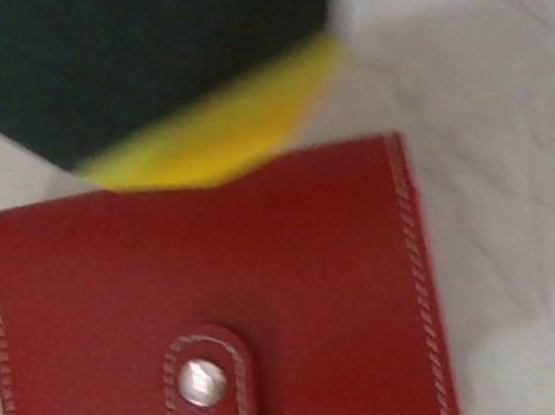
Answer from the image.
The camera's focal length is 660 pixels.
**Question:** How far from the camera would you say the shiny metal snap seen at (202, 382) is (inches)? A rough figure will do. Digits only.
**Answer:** 6

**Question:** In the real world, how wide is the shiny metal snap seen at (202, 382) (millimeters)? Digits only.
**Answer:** 10

